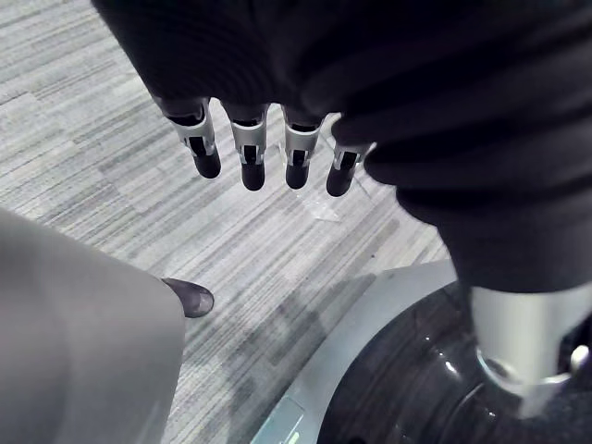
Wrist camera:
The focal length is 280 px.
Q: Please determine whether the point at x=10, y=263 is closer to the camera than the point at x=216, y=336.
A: Yep
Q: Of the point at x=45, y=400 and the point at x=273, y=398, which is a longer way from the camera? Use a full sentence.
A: Between the point at x=273, y=398 and the point at x=45, y=400, the one that lies farther from the camera is the point at x=273, y=398.
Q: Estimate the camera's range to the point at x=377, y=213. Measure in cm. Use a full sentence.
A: The image puts the point at x=377, y=213 at a depth of 67.0 centimeters.
